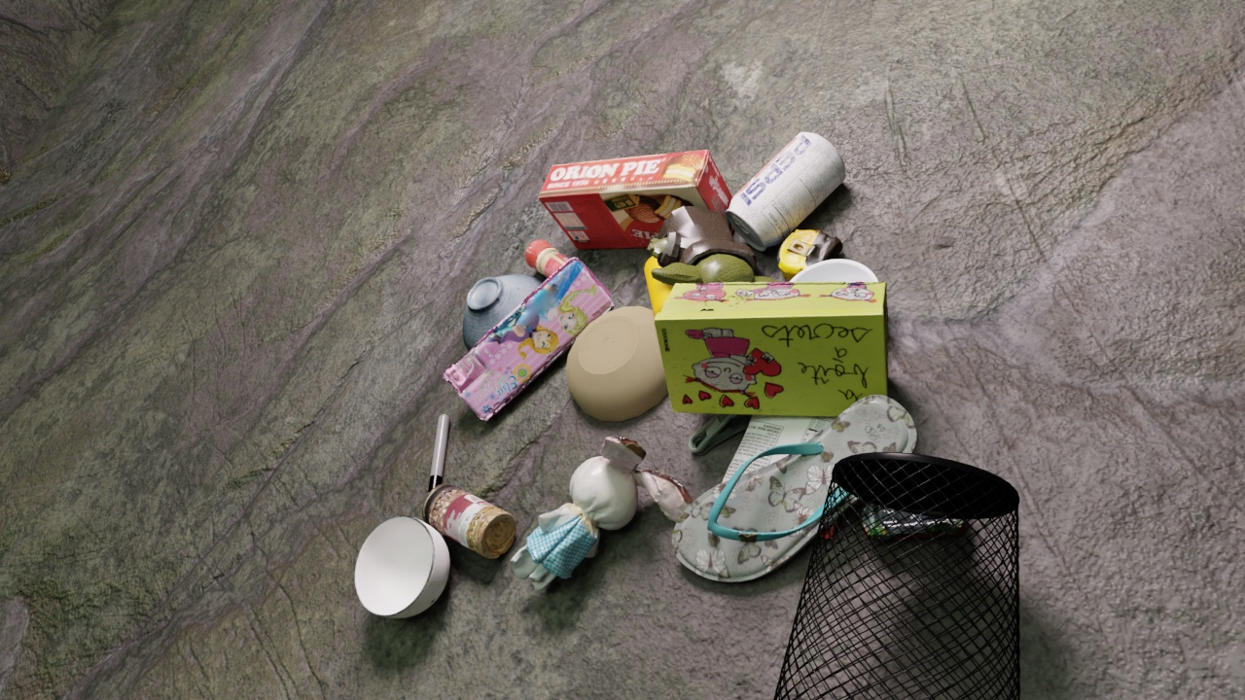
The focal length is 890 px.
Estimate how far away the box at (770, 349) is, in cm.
89.4
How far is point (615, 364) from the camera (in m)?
1.039
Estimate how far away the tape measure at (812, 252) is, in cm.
102.4
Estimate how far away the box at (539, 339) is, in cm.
112.5
